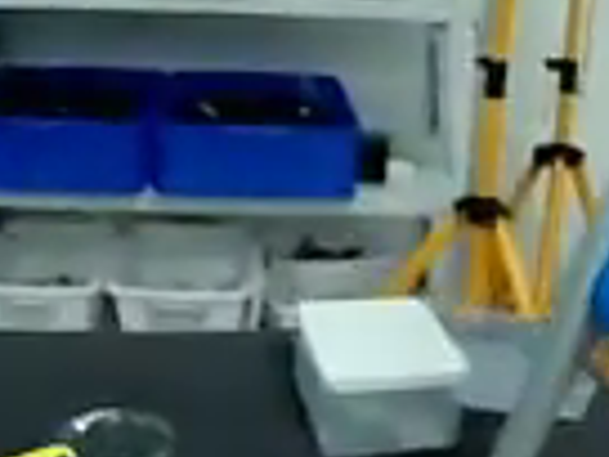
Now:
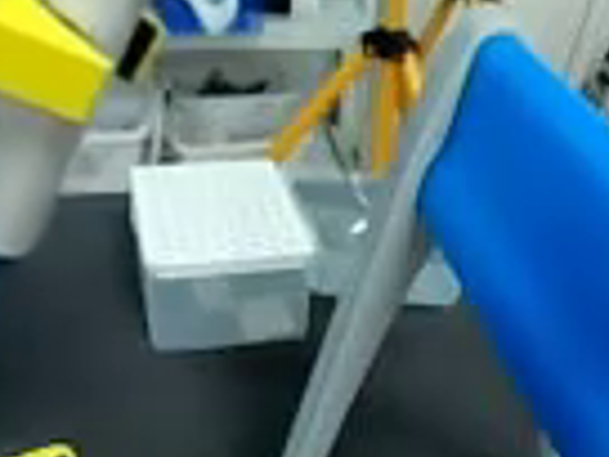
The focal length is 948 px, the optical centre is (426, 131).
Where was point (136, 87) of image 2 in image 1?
[236, 250]
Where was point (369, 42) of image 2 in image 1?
[461, 208]
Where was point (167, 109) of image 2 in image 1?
[267, 272]
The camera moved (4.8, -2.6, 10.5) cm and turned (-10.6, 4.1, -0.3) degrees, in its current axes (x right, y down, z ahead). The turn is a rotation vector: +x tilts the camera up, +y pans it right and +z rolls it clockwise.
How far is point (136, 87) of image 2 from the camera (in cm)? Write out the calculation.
In image 1: (236, 250)
Lens distortion: too large to triangulate
Depth ≈ 205.6 cm
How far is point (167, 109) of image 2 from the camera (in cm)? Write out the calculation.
In image 1: (267, 272)
Lens distortion: too large to triangulate
Depth ≈ 203.7 cm
